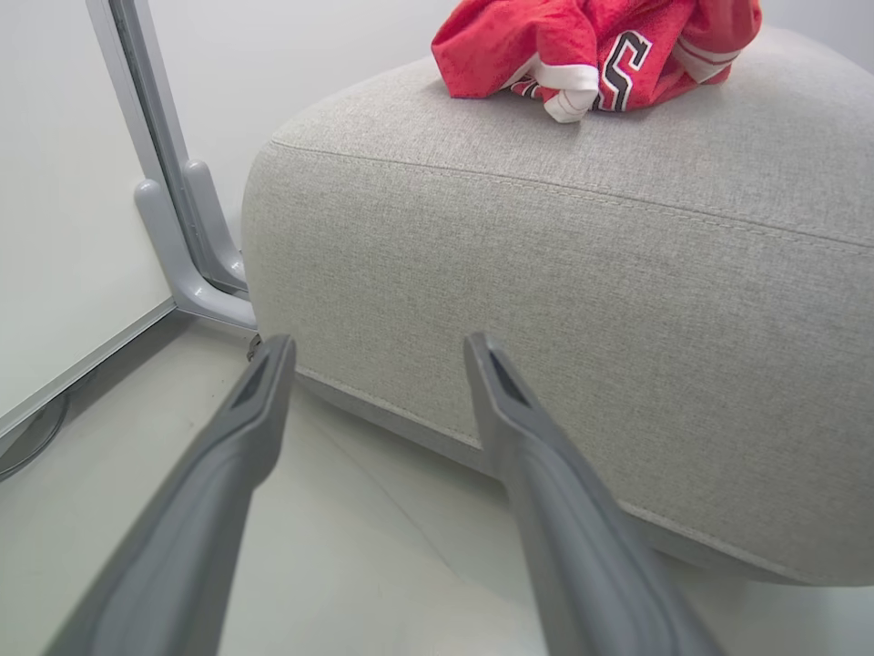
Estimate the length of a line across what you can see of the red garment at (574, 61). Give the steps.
Actual size ≈ 19.9 cm
Edges: (436, 61), (732, 61)
Apparent size = 732 - 436 = 296 px
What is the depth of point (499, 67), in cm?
29.7
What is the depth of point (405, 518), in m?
0.453
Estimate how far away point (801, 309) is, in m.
0.212
